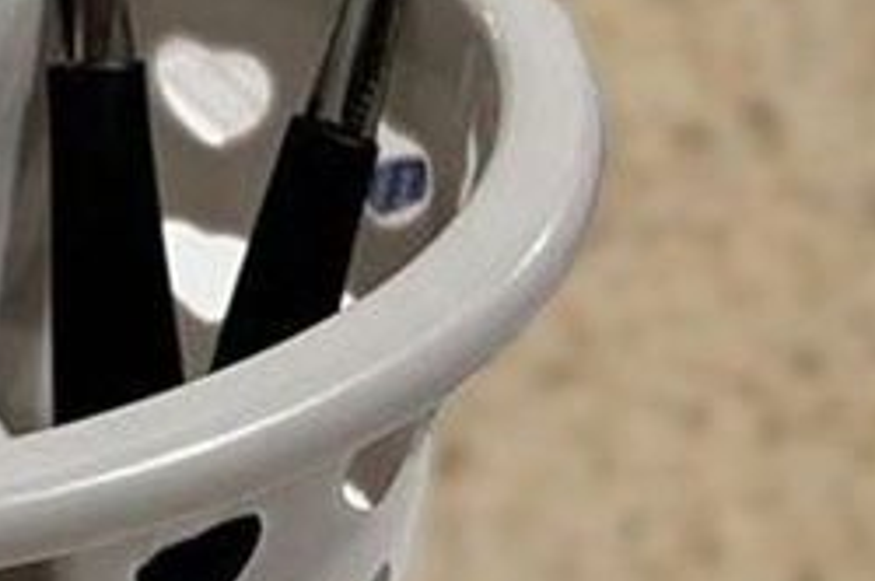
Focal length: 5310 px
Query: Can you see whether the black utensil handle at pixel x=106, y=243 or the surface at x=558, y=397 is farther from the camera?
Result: The surface at x=558, y=397 is deeper.
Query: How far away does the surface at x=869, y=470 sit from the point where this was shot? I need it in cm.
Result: The surface at x=869, y=470 sits about 77.9 cm away.
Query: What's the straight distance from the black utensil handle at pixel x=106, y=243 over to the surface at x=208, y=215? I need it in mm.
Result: About 63 mm.
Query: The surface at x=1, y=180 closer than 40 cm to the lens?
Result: No.
